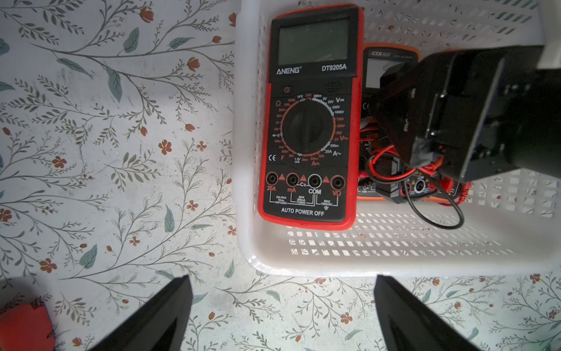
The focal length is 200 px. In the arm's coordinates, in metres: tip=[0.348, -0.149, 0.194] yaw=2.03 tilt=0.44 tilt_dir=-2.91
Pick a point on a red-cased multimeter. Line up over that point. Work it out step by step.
Red-cased multimeter: at (308, 178)
Where the gripper would land: (266, 207)
Offset right in the picture ≈ 0.032 m
Offset up in the picture ≈ 0.044 m
Picture right, in the arm's axes = (cos(yaw), sin(yaw)) = (cos(2.03), sin(2.03)) = (-0.443, 0.896)
Picture up, in the arm's axes = (-sin(yaw), cos(yaw)) = (-0.896, -0.443)
Move = offset right * picture right + offset up * picture up = 0.032 * (-0.443, 0.896) + 0.044 * (-0.896, -0.443) = (-0.054, 0.009) m
Goal = tip + move = (0.348, -0.149) + (-0.054, 0.009) = (0.294, -0.140) m
Distance to move = sqrt((-0.054)^2 + 0.009^2) = 0.055 m
Lined up before moving (within 0.02 m)? 0.055 >= 0.02, so no
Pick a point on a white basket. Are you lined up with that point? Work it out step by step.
White basket: at (507, 239)
Where the gripper would land: (266, 207)
Offset right in the picture ≈ 0.296 m
Offset up in the picture ≈ -0.034 m
Picture right, in the arm's axes = (cos(yaw), sin(yaw)) = (cos(2.03), sin(2.03)) = (-0.443, 0.896)
Picture up, in the arm's axes = (-sin(yaw), cos(yaw)) = (-0.896, -0.443)
Move = offset right * picture right + offset up * picture up = 0.296 * (-0.443, 0.896) + (-0.034) * (-0.896, -0.443) = (-0.101, 0.280) m
Goal = tip + move = (0.348, -0.149) + (-0.101, 0.280) = (0.247, 0.131) m
Distance to move = sqrt((-0.101)^2 + 0.280^2) = 0.298 m
Lined up (within 0.02 m)? 0.298 >= 0.02, so no
